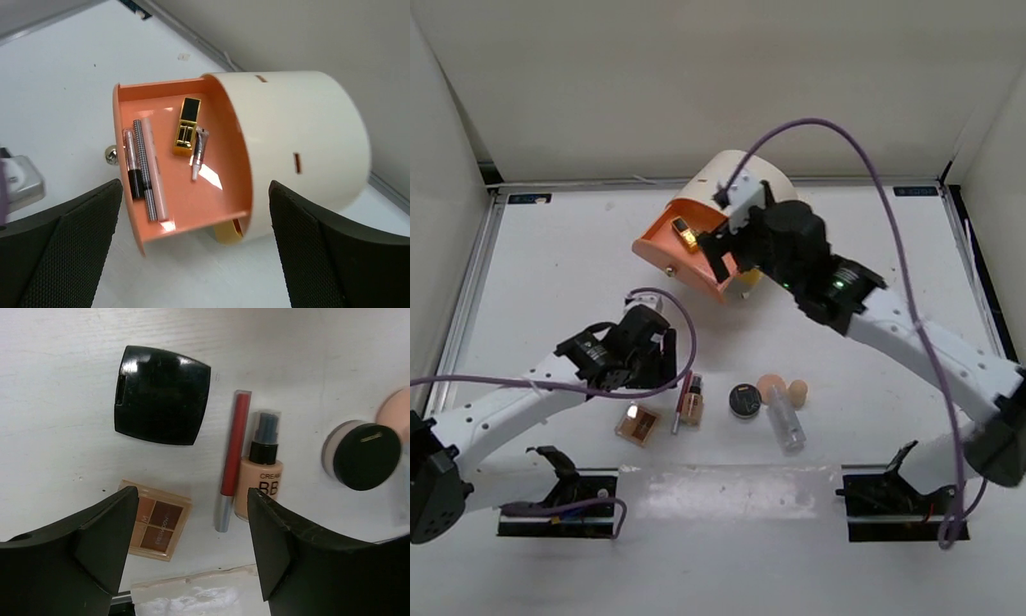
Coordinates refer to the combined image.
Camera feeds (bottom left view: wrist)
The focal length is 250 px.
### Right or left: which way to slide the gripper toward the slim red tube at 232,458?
right

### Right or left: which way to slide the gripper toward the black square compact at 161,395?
left

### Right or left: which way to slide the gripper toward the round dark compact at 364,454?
right

